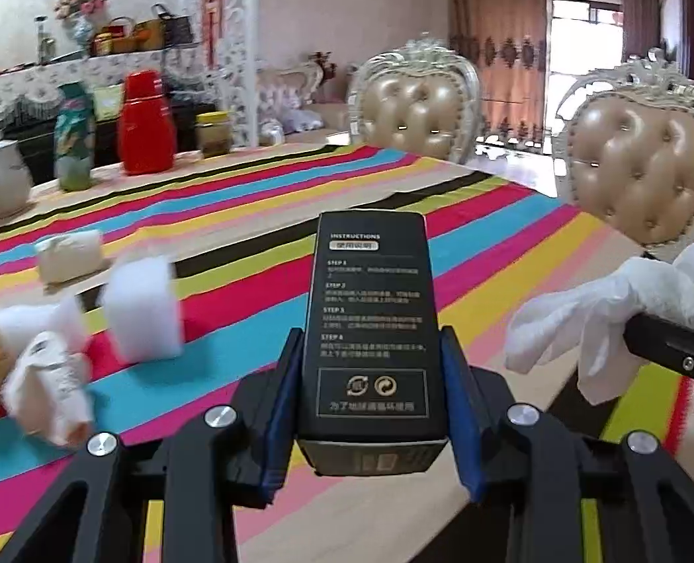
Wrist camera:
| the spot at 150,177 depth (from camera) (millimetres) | 791 |
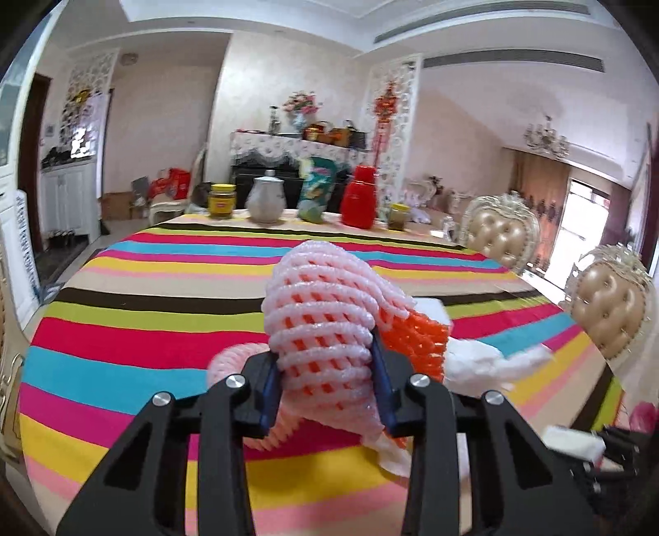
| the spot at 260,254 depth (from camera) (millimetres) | 569 |
